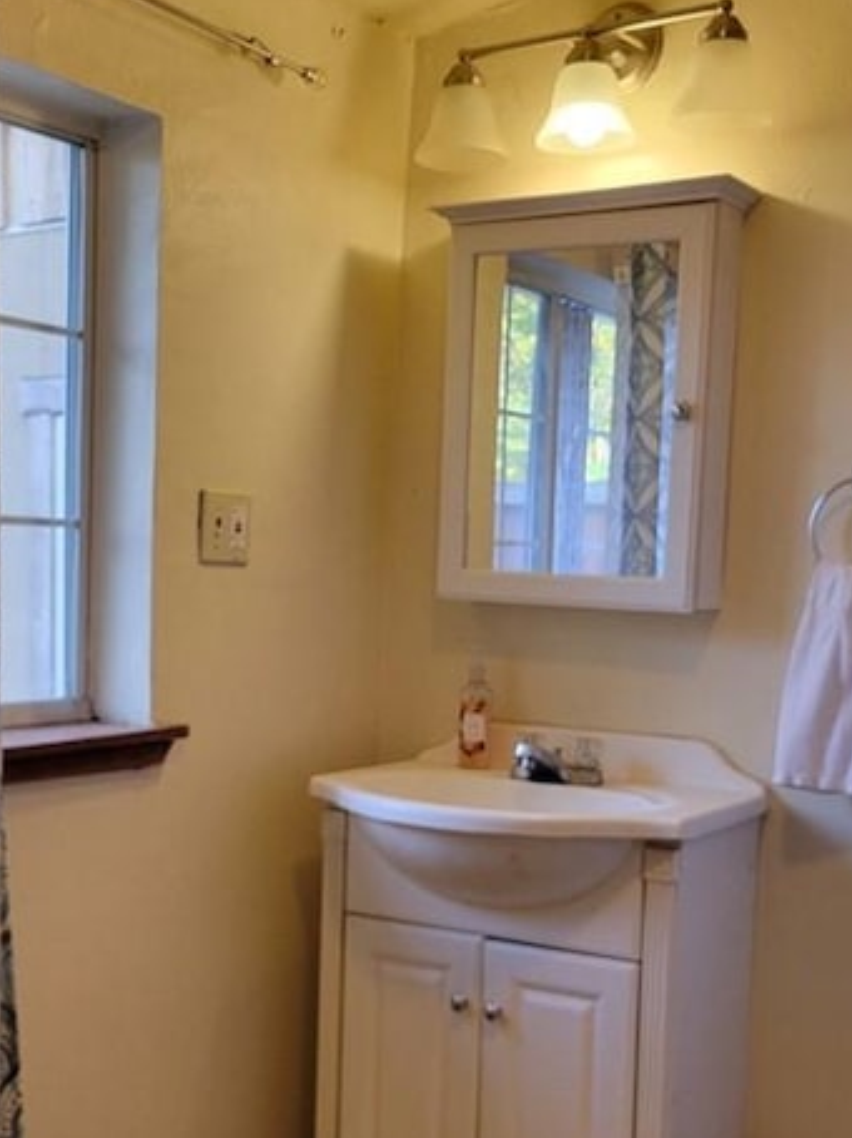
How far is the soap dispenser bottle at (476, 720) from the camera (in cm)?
273.2
